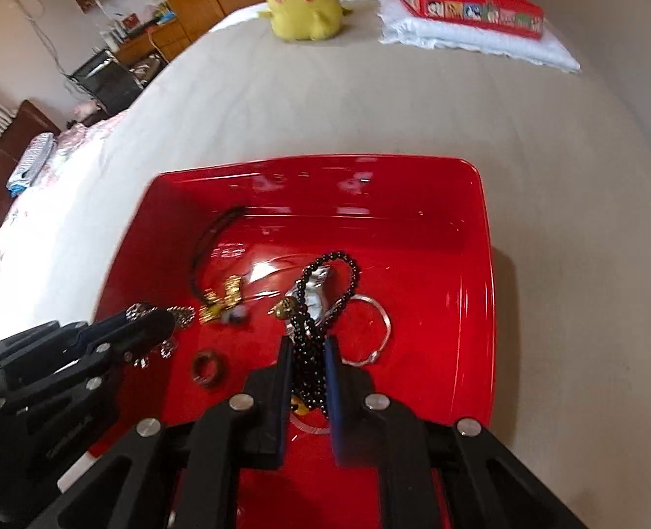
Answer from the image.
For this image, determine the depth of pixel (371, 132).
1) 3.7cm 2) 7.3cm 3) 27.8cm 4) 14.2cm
3) 27.8cm
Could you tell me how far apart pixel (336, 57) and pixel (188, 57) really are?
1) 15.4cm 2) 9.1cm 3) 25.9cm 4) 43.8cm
4) 43.8cm
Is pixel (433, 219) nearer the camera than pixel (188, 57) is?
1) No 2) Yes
2) Yes
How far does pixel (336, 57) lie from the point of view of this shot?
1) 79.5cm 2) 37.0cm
2) 37.0cm
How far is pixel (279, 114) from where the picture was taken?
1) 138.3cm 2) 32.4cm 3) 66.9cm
2) 32.4cm
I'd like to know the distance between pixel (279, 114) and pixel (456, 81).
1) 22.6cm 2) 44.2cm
1) 22.6cm
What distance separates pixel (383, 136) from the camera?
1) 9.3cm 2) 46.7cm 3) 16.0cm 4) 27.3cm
4) 27.3cm
